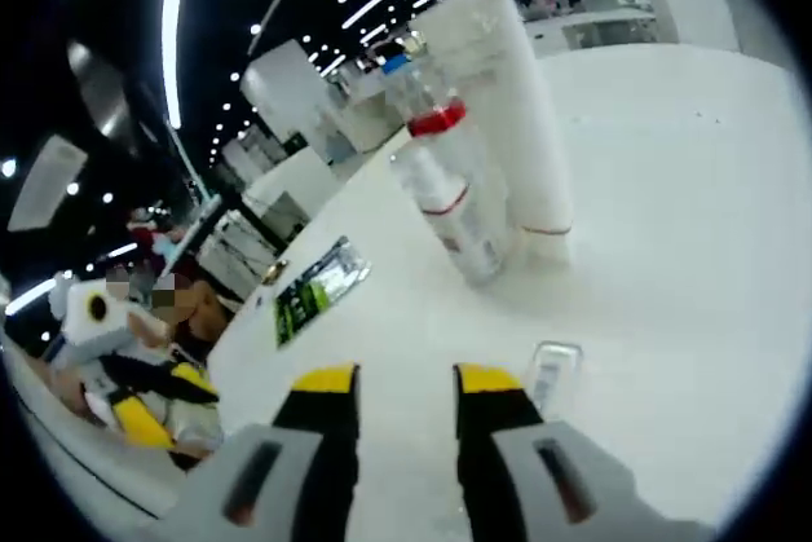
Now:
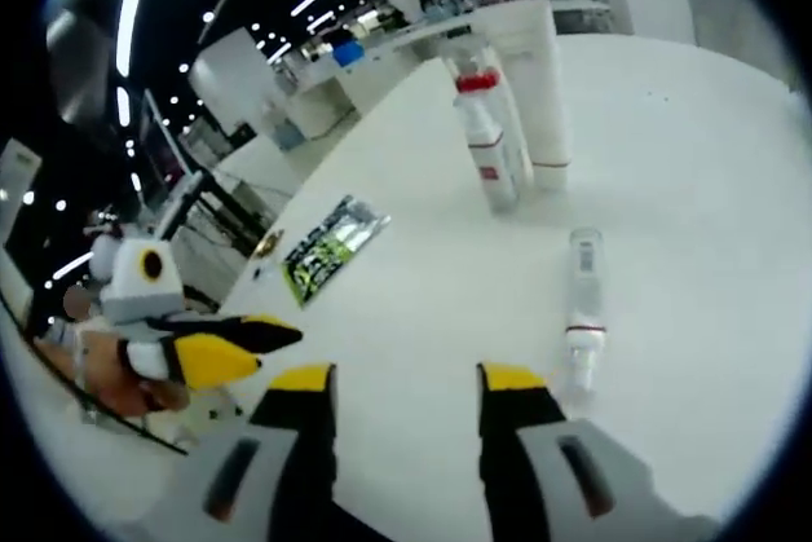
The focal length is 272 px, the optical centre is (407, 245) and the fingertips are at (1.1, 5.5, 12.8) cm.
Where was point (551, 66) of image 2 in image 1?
[528, 93]
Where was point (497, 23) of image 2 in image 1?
[442, 34]
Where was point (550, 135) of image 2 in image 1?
[531, 192]
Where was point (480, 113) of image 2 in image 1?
[427, 168]
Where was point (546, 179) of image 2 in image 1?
[538, 244]
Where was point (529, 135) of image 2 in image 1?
[509, 189]
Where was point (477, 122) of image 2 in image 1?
[426, 181]
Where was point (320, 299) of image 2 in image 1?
[292, 345]
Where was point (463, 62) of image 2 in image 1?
[413, 95]
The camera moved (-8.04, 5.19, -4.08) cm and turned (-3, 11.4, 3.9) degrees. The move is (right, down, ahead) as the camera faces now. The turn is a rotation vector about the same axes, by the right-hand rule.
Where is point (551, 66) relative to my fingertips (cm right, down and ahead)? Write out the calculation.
Match in image 1: (528, 93)
Lens distortion: too large to triangulate
Estimated depth ≈ 15.5 cm
Right of the camera ≈ 11.2 cm
Down from the camera ≈ -13.9 cm
From the fingertips = (right, down, depth) − fingertips = (11.2, -13.9, 15.5) − (1.1, 5.5, 12.8) = (10.1, -19.4, 2.7) cm
Between the fingers? no
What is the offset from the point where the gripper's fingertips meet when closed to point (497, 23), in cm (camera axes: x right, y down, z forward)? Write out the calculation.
Match in image 1: (442, 34)
Lens distortion: too large to triangulate
Estimated depth ≈ 14.5 cm
Right of the camera ≈ 6.7 cm
Down from the camera ≈ -16.7 cm
From the fingertips = (right, down, depth) − fingertips = (6.7, -16.7, 14.5) − (1.1, 5.5, 12.8) = (5.6, -22.2, 1.7) cm
Between the fingers? no
